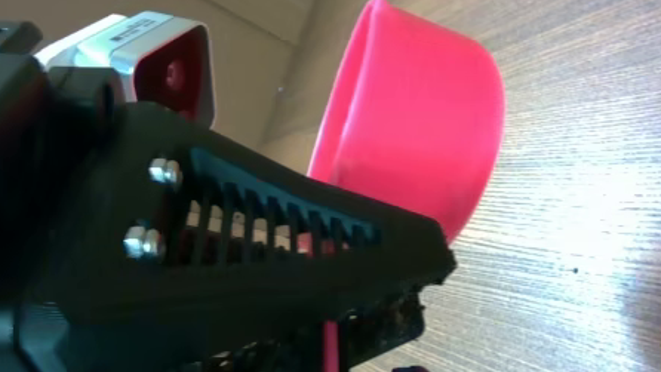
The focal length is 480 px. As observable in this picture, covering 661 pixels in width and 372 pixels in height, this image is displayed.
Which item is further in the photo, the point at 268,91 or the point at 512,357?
the point at 268,91

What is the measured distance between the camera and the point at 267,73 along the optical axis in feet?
2.441

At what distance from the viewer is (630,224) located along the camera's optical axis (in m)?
0.212

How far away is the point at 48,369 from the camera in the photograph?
0.223ft

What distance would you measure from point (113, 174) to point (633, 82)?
0.791 feet

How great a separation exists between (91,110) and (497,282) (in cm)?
22.5

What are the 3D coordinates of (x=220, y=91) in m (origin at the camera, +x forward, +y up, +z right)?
(0.714, 0.141, -0.165)

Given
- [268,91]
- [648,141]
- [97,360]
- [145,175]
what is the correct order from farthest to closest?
[268,91], [648,141], [145,175], [97,360]

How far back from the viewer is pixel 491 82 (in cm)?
14.0

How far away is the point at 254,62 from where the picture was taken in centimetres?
73.5

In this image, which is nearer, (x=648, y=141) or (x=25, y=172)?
(x=25, y=172)

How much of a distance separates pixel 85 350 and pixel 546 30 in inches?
12.21

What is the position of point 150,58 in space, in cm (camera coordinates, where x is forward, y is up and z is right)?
(14.0, 3.8, -5.3)

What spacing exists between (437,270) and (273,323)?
36 mm

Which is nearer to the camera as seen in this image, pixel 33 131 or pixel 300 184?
pixel 33 131

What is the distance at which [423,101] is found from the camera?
13.2cm

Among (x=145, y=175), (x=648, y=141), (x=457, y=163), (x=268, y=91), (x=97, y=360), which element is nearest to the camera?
(x=97, y=360)

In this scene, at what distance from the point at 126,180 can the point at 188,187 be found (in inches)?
0.63

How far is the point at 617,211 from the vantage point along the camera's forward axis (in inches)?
8.63

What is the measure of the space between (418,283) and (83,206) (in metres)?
0.066

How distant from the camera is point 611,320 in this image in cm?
20.2

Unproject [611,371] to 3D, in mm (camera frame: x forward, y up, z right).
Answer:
(195, -74, 112)

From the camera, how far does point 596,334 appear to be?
0.205m
